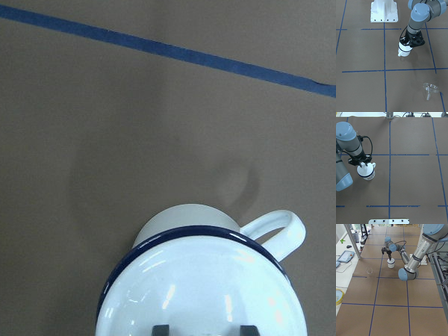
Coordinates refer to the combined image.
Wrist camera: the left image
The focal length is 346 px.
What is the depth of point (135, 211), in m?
0.28
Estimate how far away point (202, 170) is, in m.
0.28
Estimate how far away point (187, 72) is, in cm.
27.3
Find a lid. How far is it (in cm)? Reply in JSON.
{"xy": [202, 290], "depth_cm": 16.0}
